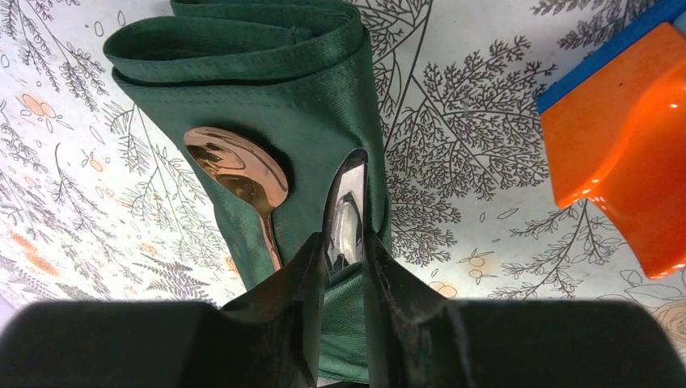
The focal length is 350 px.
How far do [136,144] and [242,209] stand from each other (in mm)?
73

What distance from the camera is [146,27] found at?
11.0 centimetres

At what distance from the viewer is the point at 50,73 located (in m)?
0.168

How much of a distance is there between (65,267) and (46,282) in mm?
97

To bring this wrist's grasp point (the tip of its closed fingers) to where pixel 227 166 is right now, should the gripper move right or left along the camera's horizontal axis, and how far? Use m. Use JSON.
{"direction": "left", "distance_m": 0.044}

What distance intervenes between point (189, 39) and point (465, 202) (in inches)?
4.53

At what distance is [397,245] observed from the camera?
171mm

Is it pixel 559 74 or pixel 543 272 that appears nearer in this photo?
pixel 559 74

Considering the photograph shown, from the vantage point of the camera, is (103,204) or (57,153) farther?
(103,204)

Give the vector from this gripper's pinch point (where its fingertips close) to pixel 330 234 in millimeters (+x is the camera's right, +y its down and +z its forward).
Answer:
(-5, -4, -10)

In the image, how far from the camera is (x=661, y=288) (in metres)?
0.138

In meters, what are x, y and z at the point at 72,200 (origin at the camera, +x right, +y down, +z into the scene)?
(-0.198, 0.001, 0.250)

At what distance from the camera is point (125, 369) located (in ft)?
0.098

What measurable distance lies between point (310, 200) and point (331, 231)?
0.062 ft

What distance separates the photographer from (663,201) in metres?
0.073

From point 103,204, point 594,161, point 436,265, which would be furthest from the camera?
point 103,204

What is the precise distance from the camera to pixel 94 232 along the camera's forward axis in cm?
27.5

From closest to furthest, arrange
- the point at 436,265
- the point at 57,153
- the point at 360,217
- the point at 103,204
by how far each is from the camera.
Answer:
the point at 360,217 → the point at 436,265 → the point at 57,153 → the point at 103,204

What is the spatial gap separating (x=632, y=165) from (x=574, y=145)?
1.2 centimetres

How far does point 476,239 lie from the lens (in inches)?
5.99

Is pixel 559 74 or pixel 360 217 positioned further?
pixel 360 217

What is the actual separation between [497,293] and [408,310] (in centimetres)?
12.1

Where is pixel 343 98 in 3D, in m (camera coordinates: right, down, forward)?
(-0.001, -0.028, 0.099)

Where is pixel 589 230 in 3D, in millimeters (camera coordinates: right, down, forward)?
(92, 12, 131)

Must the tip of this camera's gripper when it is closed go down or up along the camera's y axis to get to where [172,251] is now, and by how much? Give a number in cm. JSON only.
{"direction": "down", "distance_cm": 2.1}

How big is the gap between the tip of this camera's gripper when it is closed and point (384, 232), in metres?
0.018

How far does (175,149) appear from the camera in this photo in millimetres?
177
